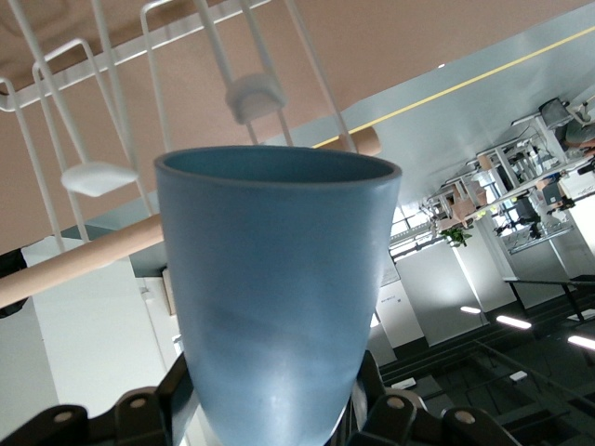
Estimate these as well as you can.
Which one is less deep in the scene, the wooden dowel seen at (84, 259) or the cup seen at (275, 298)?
the cup
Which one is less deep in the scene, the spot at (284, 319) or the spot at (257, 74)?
the spot at (284, 319)
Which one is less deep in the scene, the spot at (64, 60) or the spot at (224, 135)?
the spot at (64, 60)
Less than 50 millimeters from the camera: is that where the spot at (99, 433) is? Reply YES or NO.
NO
